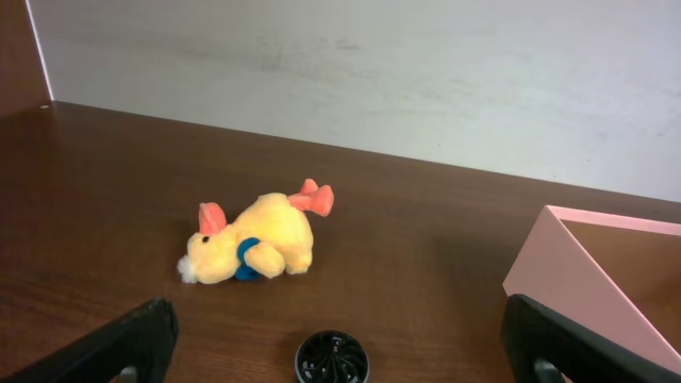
**Report the horizontal and vertical correction that brings the gripper in line with the black disc.
(A) left: 1 cm, then down: 14 cm
(B) left: 1 cm, then up: 14 cm**
A

**Relative to my gripper, is the yellow plush toy on the left or the right?
(A) left
(B) right**
A

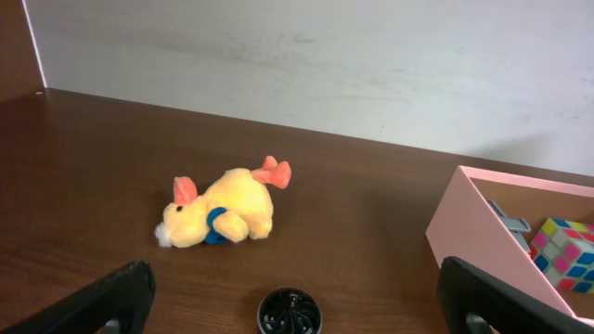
**Report the horizontal and vertical correction that brings the gripper in line with the black disc.
(A) left: 1 cm, then up: 13 cm
(B) left: 1 cm, then down: 13 cm**
B

**Relative to my gripper, is the yellow plush toy on the left or the right?
(A) left
(B) right**
A

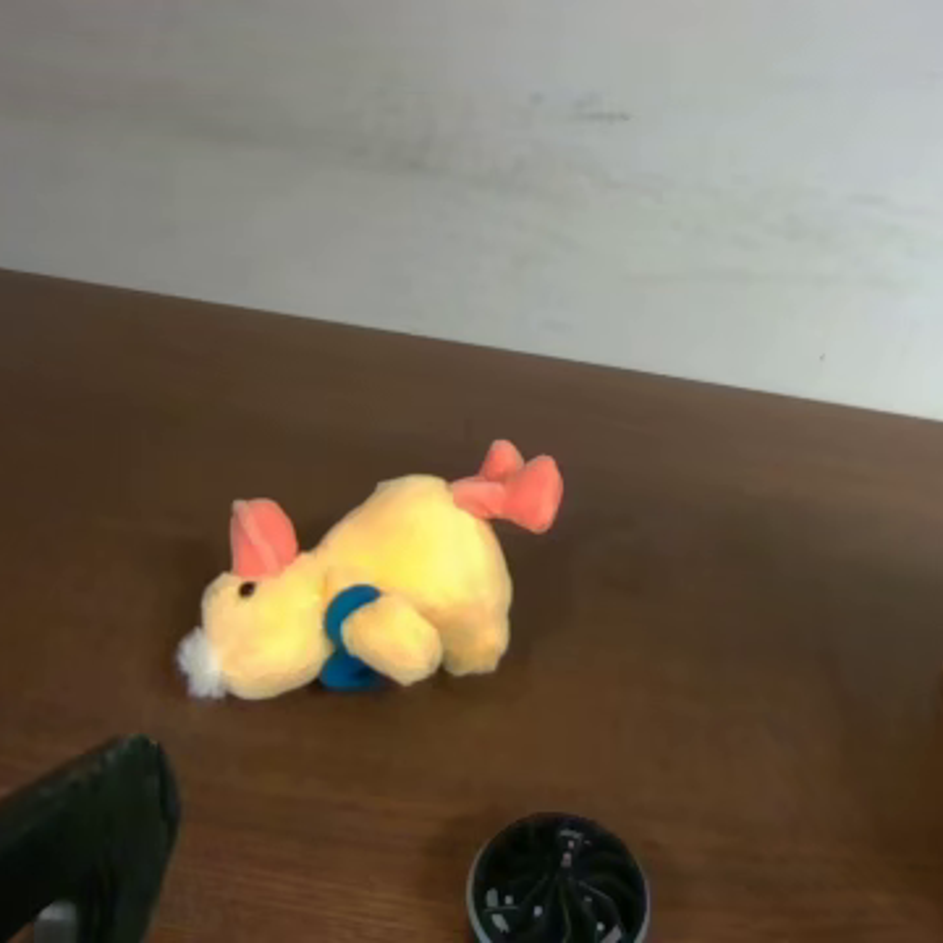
**Report the horizontal and vertical correction that brings the gripper in line with the black disc.
(A) left: 1 cm, then down: 13 cm
(B) left: 1 cm, then up: 13 cm**
A

**Relative to my gripper, is the yellow plush toy on the left or the right?
(A) left
(B) right**
A

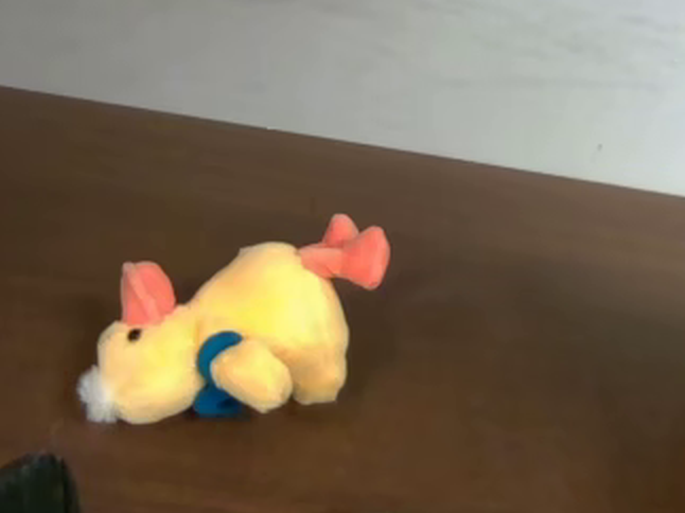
**Relative to my gripper, is the yellow plush toy on the left or the right?
(A) left
(B) right**
A

